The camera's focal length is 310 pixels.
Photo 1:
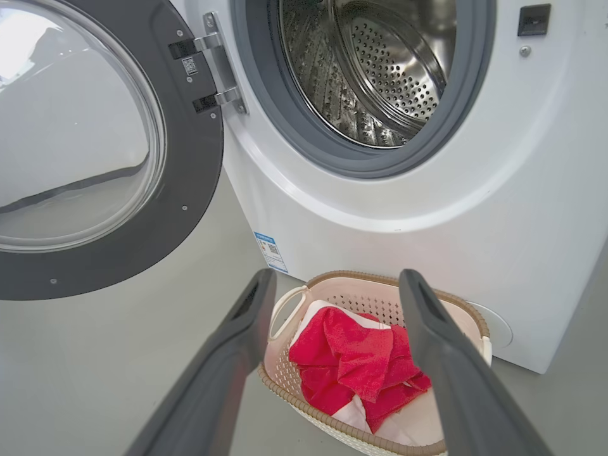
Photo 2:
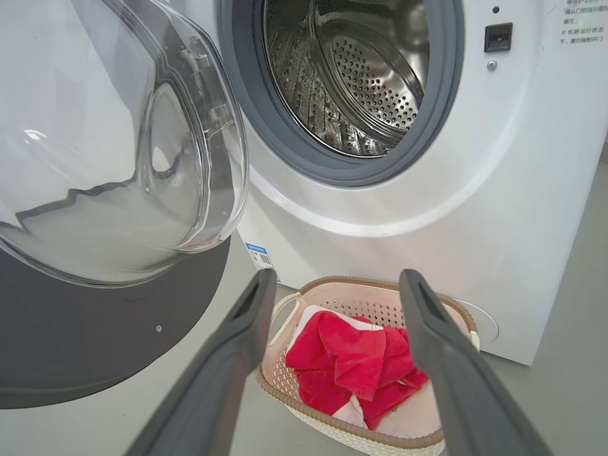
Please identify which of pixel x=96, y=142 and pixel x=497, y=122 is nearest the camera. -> Pixel x=96, y=142
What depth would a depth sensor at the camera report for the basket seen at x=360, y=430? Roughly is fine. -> 346 millimetres
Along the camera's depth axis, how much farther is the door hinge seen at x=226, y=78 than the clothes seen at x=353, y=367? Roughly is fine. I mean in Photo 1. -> 146 millimetres
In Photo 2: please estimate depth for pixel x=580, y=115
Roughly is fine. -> 260 millimetres
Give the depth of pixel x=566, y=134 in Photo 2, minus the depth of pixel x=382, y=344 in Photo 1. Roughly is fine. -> -135 millimetres
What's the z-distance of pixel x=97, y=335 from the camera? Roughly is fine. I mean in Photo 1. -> 792 millimetres
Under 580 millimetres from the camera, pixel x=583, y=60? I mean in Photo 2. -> Yes
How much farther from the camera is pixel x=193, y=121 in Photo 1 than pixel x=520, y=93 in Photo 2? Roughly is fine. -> 215 millimetres
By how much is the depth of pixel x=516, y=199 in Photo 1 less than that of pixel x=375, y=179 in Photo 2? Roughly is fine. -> 135 millimetres
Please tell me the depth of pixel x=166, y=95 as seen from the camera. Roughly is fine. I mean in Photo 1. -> 471 millimetres
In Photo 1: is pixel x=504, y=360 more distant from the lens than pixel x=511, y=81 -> Yes
